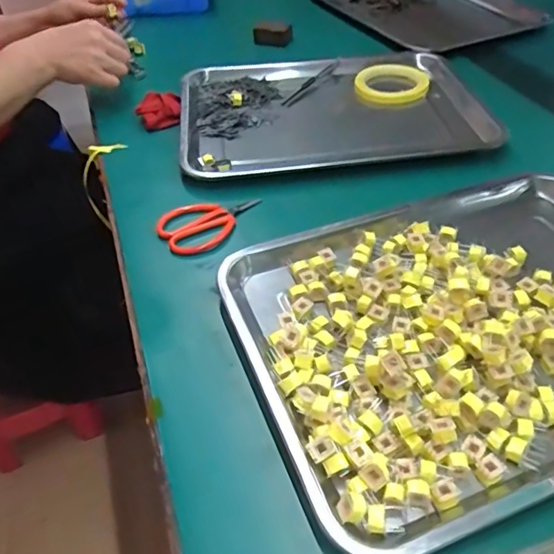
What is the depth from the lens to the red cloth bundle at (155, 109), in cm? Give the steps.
Edge pixels: (134, 111), (180, 111)
Actual size across the line of sight ≈ 6.2 cm
Size in pixels = 180 - 134 = 46 px
Focal length ≈ 530 px
Depth = focal length * actual size / size in pixels = 530 * 6.2 / 46 = 71.4 cm
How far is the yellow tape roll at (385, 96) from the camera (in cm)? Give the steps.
Edge pixels: (353, 84), (429, 84)
Actual size across the line of sight ≈ 11.1 cm
Size in pixels = 429 - 353 = 76 px
Depth = focal length * actual size / size in pixels = 530 * 11.1 / 76 = 77.4 cm
